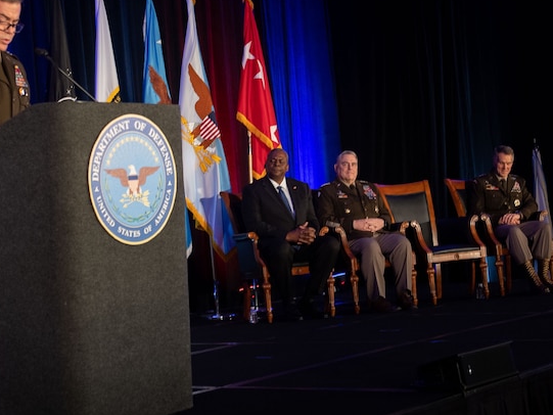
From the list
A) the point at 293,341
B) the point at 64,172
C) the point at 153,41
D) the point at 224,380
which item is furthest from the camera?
the point at 153,41

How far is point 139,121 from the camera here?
221cm

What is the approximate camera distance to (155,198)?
2260 millimetres

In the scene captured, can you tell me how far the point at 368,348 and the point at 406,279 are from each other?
237 cm

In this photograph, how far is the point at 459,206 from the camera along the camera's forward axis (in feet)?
24.2

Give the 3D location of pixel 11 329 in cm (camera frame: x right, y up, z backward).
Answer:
(-57, -26, -218)

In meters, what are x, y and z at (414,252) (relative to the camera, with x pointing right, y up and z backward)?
(0.90, -0.30, -6.76)

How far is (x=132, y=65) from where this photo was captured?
263 inches

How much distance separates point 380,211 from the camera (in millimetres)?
6832

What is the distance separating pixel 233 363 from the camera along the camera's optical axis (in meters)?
3.83

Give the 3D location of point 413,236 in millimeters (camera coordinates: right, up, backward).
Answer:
(901, -191, -6813)

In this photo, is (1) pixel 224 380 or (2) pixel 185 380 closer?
(2) pixel 185 380

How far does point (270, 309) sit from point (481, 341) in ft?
7.45

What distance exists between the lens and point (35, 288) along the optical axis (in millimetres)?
2111

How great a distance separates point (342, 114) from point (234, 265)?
2.02 metres

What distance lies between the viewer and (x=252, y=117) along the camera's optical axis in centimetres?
724

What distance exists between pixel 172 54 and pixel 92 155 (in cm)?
508

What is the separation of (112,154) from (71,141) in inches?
4.4

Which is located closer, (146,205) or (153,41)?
(146,205)

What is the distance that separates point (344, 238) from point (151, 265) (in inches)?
162

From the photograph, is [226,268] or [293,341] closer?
[293,341]

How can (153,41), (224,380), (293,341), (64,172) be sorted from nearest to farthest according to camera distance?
(64,172), (224,380), (293,341), (153,41)

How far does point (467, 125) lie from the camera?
376 inches
